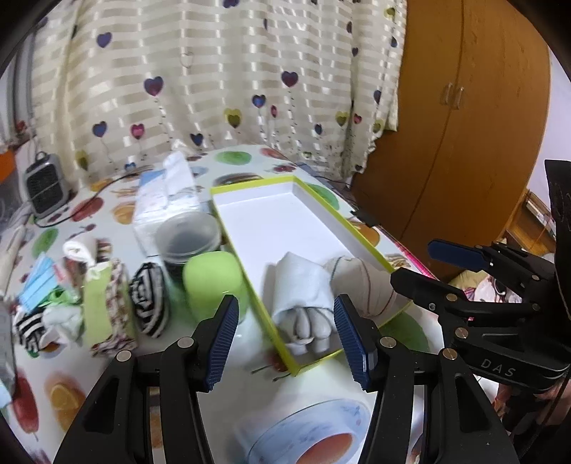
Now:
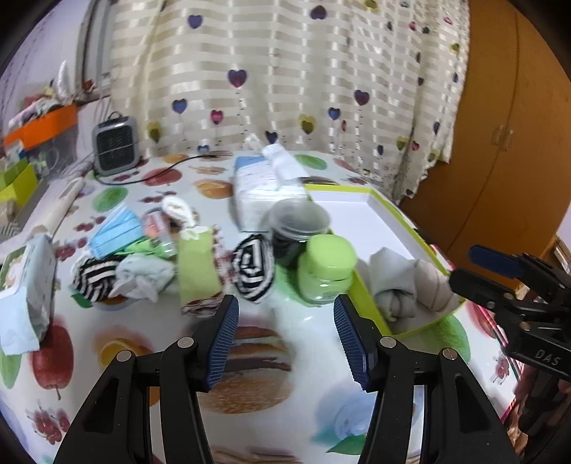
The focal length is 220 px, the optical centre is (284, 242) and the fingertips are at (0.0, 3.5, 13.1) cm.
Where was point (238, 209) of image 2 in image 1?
[137, 235]
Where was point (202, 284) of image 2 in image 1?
[99, 327]
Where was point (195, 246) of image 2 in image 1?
[95, 287]
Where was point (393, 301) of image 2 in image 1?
[298, 321]
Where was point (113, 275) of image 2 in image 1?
[41, 326]
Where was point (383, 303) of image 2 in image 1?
[285, 325]
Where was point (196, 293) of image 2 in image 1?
[96, 336]
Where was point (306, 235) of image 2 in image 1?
[186, 257]
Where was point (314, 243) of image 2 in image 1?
[189, 267]
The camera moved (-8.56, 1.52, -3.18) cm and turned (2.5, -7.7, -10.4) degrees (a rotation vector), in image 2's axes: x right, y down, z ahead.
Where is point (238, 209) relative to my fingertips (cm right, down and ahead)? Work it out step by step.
In image 1: (137, 235)
Lens distortion: too large to triangulate
Depth by eye ≈ 27.7 cm
Right of the camera = (x − centre x) × depth ÷ focal length = (238 − 284) × 27.7 ÷ 220 = -5.8 cm
Down from the camera = (y − centre y) × depth ÷ focal length = (209 − 242) × 27.7 ÷ 220 = -4.2 cm
Offset = (right, down, depth) − fingertips = (-5.8, -4.2, 27.7) − (0.0, 3.5, 13.1) = (-5.8, -7.7, 14.6) cm
Between the fingers? no
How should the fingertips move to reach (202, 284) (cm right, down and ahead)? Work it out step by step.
In image 1: (99, 327)
Lens distortion: too large to triangulate
Depth by eye ≈ 18.5 cm
Right of the camera ≈ -7.4 cm
Down from the camera ≈ 3.8 cm
Offset = (right, down, depth) − fingertips = (-7.4, 3.8, 18.5) − (0.0, 3.5, 13.1) = (-7.4, 0.3, 5.4) cm
Between the fingers? no
